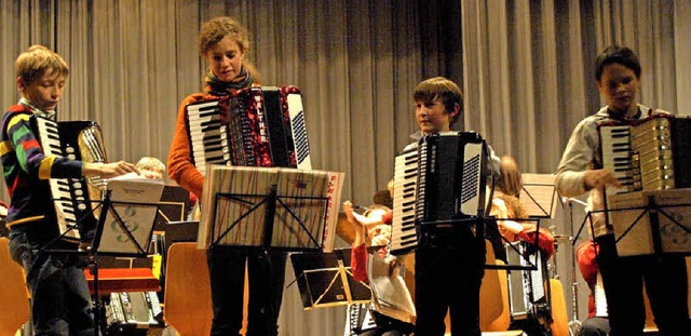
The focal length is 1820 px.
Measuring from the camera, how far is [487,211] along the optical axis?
8664 mm

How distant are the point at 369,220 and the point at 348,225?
1.89 meters

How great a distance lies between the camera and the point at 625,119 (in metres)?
8.33

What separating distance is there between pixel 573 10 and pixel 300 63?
3490 millimetres

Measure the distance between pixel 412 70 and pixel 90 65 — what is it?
3.41 meters

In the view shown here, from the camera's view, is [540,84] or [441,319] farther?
[540,84]

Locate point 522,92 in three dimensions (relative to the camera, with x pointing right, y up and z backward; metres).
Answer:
(1.58, 0.67, -16.23)

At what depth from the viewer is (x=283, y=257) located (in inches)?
313

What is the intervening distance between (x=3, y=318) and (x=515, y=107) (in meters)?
7.75

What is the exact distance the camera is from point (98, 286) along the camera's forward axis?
33.5 feet

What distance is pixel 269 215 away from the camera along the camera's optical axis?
24.7ft

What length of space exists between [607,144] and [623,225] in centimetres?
44

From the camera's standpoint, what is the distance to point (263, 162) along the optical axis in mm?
7991

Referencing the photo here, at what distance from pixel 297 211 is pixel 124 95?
10.4m

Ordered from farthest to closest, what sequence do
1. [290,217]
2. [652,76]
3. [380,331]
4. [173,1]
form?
[173,1] > [652,76] > [380,331] > [290,217]

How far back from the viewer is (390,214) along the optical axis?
10.2 metres

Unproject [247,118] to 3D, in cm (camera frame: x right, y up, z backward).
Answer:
(-43, 22, -797)

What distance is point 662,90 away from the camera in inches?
597

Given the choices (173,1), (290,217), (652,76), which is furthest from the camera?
(173,1)

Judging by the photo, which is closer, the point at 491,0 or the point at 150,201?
the point at 150,201

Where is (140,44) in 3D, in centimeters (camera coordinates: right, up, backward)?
(-202, 121, -1792)

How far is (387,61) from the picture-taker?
18.9m

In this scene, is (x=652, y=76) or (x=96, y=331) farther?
(x=652, y=76)
